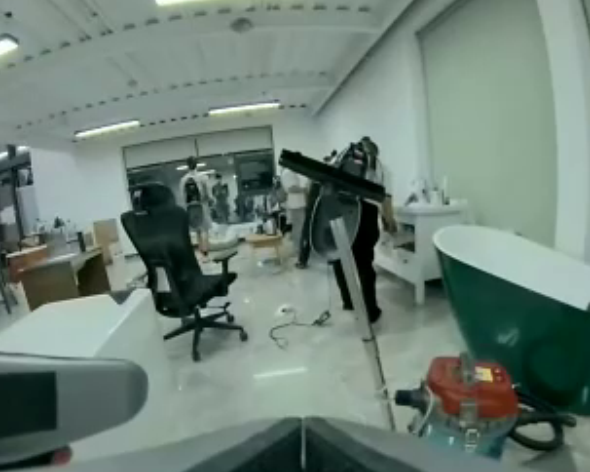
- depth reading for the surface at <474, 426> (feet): 2.0
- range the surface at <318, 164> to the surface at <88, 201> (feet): 18.6
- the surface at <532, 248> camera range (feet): 4.7
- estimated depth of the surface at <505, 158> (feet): 6.3
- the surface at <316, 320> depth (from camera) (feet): 7.1
